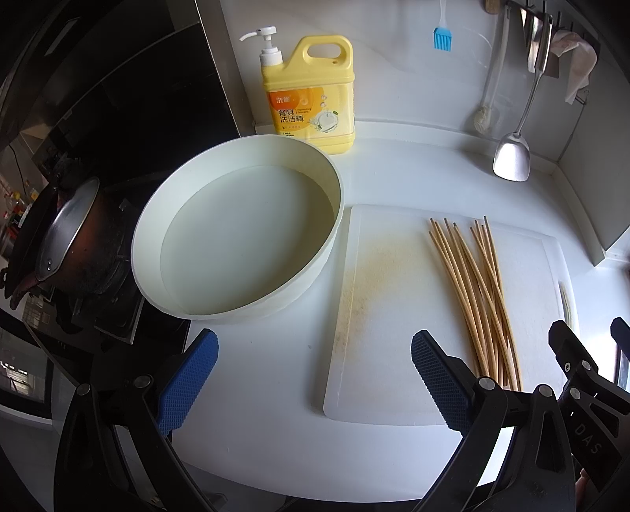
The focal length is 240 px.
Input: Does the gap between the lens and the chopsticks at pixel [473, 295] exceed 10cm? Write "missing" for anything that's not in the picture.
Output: yes
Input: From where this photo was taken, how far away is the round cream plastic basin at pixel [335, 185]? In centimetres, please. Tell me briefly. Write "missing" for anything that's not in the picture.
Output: Looks like 28.1cm.
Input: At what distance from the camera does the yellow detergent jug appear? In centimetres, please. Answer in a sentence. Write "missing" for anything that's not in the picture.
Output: Its depth is about 29.7cm.
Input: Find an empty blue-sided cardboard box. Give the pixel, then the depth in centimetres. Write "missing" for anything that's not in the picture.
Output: missing
